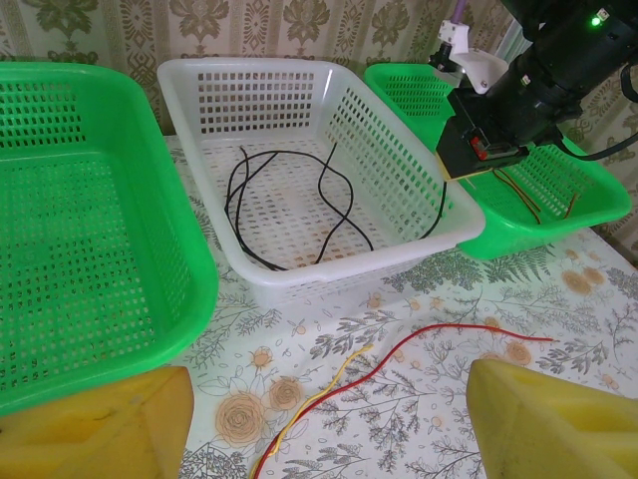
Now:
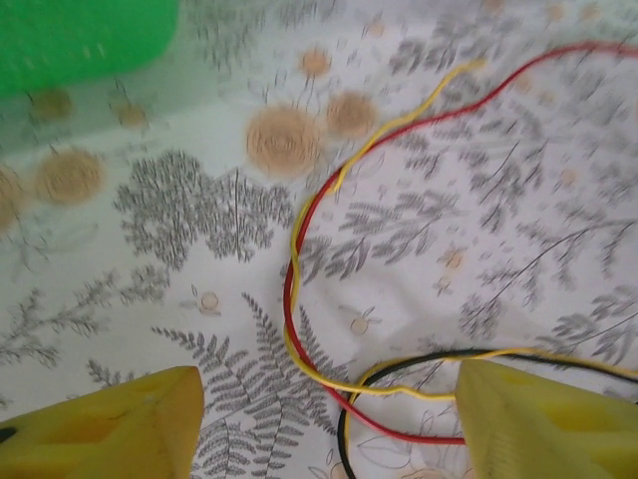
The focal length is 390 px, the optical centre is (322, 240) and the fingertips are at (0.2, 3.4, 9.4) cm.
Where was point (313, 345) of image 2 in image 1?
out of view
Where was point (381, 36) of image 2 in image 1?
[304, 334]
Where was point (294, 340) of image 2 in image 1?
out of view
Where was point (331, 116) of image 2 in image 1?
[272, 395]
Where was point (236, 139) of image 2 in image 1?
[208, 420]
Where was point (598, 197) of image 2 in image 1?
[460, 434]
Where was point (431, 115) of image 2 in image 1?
[339, 386]
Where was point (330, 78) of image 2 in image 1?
[271, 368]
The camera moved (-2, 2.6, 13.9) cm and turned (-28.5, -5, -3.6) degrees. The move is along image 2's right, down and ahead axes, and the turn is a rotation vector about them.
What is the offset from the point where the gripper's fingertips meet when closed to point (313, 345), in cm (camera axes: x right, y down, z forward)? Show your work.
Match in image 1: out of view, so can't triangulate
Depth by eye ≈ 18.6 cm
Right of the camera = (x - centre x) · depth / focal length = (313 - 322) · 18.6 / 390 = -0.4 cm
Down from the camera = (y - centre y) · depth / focal length = (345 - 240) · 18.6 / 390 = 5.0 cm
From the fingertips = (right, down, depth) - fingertips = (-0.4, 5.0, 18.6) - (0.2, 3.4, 9.4) = (-0.6, 1.6, 9.2) cm
Between the fingers? no
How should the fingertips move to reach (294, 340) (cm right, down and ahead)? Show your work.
Match in image 1: out of view, so can't triangulate
Depth by eye ≈ 17.9 cm
Right of the camera = (x - centre x) · depth / focal length = (294 - 322) · 17.9 / 390 = -1.3 cm
Down from the camera = (y - centre y) · depth / focal length = (340 - 240) · 17.9 / 390 = 4.6 cm
From the fingertips = (right, down, depth) - fingertips = (-1.3, 4.6, 17.9) - (0.2, 3.4, 9.4) = (-1.5, 1.2, 8.5) cm
Between the fingers? no
